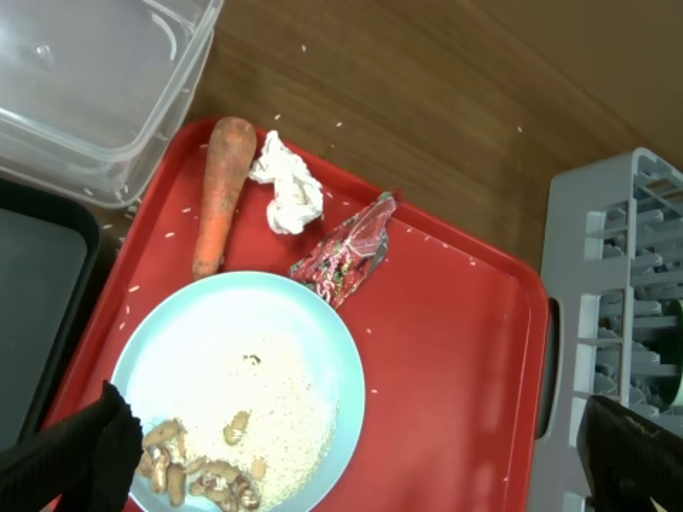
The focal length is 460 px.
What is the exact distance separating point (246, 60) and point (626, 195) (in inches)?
15.51

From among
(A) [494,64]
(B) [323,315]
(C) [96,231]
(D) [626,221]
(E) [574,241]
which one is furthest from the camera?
(A) [494,64]

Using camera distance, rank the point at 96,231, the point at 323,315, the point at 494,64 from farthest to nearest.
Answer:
the point at 494,64 > the point at 323,315 > the point at 96,231

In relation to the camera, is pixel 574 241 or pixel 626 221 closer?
pixel 626 221

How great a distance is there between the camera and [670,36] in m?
0.51

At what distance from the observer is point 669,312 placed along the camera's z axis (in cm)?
47.2

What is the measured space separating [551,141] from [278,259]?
15.59 inches

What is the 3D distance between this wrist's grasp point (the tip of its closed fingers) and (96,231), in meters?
0.27

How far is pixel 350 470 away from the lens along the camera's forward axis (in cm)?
37.4

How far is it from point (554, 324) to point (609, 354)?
0.07m

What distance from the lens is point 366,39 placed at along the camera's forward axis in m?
0.47

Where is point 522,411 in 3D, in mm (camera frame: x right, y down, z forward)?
(181, 156, 453)

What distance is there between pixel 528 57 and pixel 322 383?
487 millimetres

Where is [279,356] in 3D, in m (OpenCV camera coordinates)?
(-0.048, 0.078, 0.362)

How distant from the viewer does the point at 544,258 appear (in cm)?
51.9

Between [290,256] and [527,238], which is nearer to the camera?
[290,256]

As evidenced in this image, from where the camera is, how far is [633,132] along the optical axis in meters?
0.66

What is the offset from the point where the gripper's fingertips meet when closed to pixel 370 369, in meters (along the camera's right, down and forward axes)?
(0.022, 0.064, 0.305)

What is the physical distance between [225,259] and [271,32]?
22.1 cm

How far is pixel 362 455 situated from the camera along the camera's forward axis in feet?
1.25

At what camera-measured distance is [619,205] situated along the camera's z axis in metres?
0.46

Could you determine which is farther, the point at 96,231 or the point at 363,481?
the point at 363,481

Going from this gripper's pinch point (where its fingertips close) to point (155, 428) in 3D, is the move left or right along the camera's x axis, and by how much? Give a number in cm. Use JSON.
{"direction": "left", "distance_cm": 12.9}

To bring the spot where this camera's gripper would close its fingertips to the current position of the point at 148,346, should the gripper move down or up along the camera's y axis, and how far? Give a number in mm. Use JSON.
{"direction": "down", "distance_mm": 29}

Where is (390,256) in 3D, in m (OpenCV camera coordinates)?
(0.046, 0.001, 0.430)

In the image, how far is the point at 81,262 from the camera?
1.052 feet

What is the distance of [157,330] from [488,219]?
349mm
